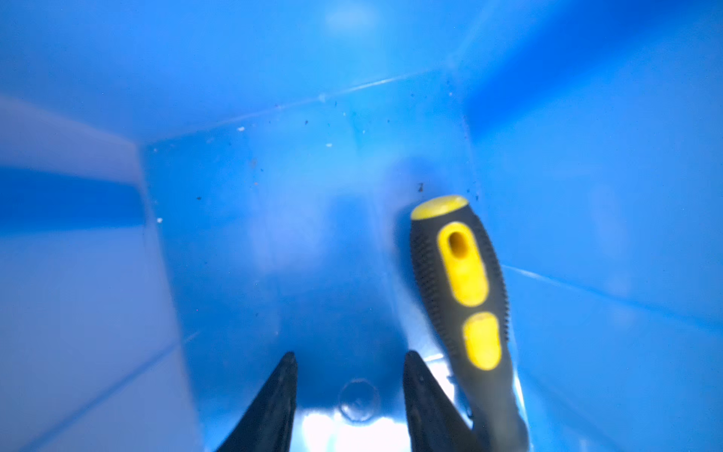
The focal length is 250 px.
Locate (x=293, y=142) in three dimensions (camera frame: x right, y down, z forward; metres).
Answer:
(-0.024, -0.028, 0.097)

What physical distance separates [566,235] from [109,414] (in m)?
0.136

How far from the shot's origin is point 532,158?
0.075 m

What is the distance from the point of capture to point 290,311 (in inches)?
3.87

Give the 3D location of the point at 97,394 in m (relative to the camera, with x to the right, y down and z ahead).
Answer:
(-0.071, 0.044, 0.069)

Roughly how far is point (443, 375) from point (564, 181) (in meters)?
0.076

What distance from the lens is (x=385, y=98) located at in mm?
96

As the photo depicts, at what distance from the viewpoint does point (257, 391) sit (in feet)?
0.324

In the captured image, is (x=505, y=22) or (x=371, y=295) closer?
(x=505, y=22)

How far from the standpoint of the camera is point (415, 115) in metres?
0.096

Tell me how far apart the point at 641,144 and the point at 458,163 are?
1.99 inches

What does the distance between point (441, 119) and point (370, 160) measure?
3.1 centimetres

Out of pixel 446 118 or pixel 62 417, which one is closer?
pixel 62 417

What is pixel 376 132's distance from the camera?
97 mm

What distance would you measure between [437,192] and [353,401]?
0.083 m

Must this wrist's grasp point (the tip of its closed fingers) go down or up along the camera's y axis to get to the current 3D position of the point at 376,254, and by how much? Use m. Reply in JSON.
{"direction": "up", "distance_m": 0.039}

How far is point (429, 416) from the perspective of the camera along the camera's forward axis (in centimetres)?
6.8

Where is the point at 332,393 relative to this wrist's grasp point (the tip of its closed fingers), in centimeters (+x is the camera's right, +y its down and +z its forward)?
(-0.8, 1.2, 0.5)

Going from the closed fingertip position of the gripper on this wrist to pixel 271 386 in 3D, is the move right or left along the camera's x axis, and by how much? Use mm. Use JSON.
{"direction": "left", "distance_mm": 24}

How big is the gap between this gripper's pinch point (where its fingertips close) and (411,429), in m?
0.026

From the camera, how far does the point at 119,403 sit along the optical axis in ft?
0.243

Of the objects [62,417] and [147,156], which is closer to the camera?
[62,417]

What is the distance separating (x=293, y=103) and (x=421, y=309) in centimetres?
8.9

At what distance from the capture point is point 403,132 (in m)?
0.097

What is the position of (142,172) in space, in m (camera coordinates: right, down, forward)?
(-0.081, -0.017, 0.096)
